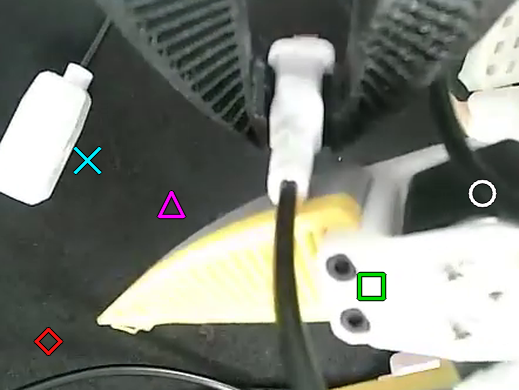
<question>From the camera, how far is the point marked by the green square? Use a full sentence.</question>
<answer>The range from the camera to the point marked by the green square is 9.0 cm.</answer>
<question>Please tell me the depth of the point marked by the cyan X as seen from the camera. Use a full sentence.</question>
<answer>The point marked by the cyan X is at a depth of 23.6 cm.</answer>
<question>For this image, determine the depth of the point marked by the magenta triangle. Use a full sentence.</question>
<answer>The distance from the camera to the point marked by the magenta triangle is 24.2 cm.</answer>
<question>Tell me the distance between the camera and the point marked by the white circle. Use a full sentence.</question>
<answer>The depth at the point marked by the white circle is 8.2 cm.</answer>
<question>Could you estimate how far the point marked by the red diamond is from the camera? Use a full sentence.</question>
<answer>From where the picture was taken, the point marked by the red diamond is about 24.6 cm away.</answer>
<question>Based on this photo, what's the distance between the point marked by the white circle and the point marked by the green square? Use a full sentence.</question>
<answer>In the real scene, the point marked by the white circle and the point marked by the green square are separated by 2.3 cm, point to point.</answer>
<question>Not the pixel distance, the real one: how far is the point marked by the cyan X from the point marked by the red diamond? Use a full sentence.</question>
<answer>The distance from the point marked by the cyan X to the point marked by the red diamond is 8.5 cm.</answer>
